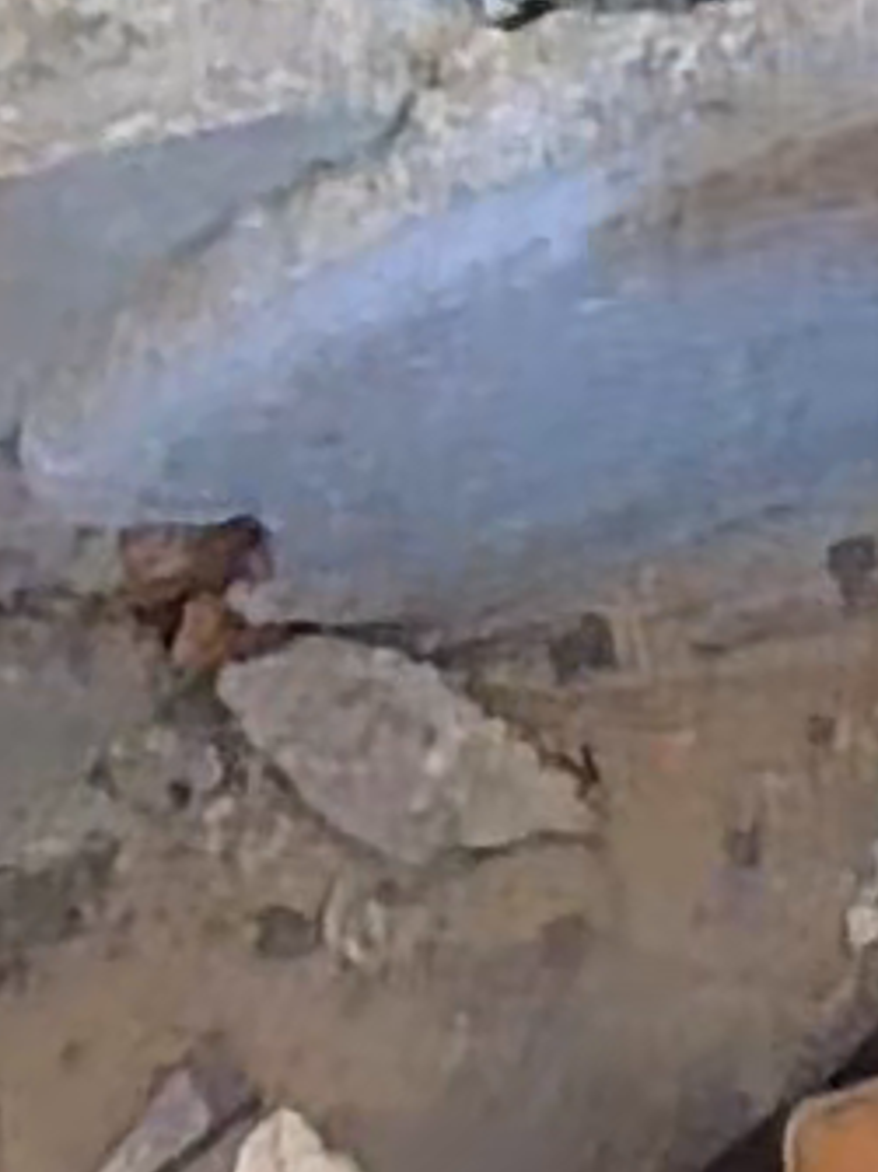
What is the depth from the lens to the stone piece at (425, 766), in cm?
36.6
